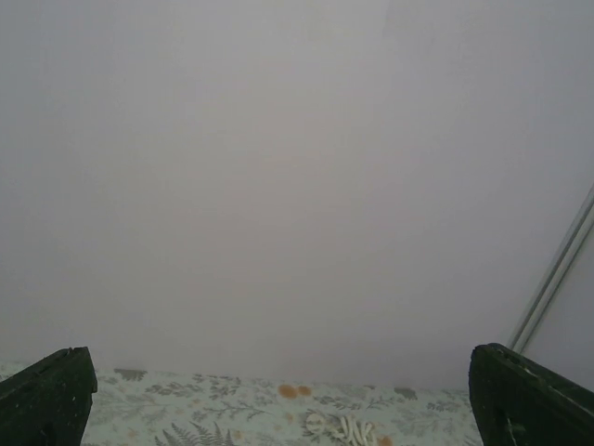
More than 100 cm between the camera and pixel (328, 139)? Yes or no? no
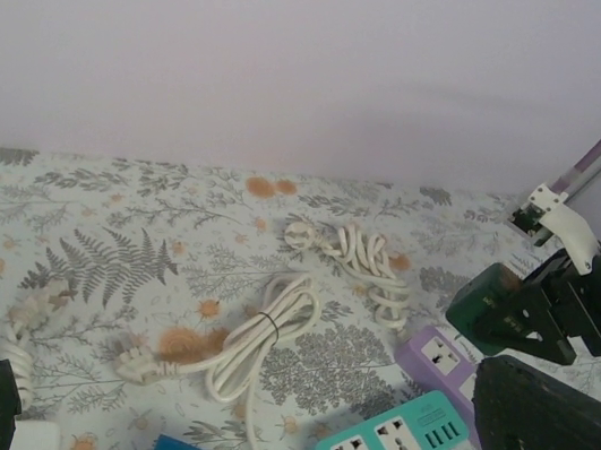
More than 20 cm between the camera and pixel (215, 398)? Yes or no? yes
